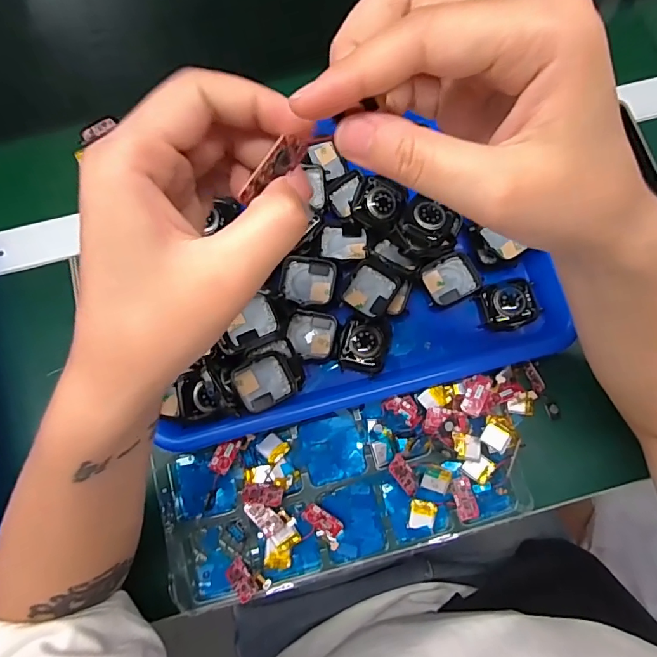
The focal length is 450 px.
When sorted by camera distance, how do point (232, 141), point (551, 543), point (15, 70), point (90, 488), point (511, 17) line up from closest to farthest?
point (511, 17)
point (232, 141)
point (90, 488)
point (551, 543)
point (15, 70)

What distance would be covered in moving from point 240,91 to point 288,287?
0.663 feet

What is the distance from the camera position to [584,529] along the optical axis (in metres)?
0.674

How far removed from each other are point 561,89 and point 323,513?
0.949 ft

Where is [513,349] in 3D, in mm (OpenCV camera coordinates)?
(142, 16, 345)

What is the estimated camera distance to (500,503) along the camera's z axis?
32.8 centimetres

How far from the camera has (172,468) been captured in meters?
0.344

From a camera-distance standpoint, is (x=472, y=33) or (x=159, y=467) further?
(x=159, y=467)

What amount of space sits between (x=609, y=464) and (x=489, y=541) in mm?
240

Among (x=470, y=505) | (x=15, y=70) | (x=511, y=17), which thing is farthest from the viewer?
(x=15, y=70)

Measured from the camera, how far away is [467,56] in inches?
5.18

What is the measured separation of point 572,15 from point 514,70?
19mm

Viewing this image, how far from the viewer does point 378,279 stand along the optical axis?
349mm

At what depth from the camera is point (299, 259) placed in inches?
13.82

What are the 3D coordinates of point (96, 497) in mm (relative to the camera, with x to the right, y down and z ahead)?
(-103, 75, 200)

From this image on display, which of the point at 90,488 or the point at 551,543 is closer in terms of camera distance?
the point at 90,488

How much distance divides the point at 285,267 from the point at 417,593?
340mm

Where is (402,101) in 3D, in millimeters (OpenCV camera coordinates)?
(29, -88, 177)

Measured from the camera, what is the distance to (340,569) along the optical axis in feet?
1.050

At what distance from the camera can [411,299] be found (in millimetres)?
351

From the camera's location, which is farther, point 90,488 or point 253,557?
point 253,557

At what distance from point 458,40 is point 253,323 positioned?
0.242 meters

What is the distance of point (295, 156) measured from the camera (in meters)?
0.163
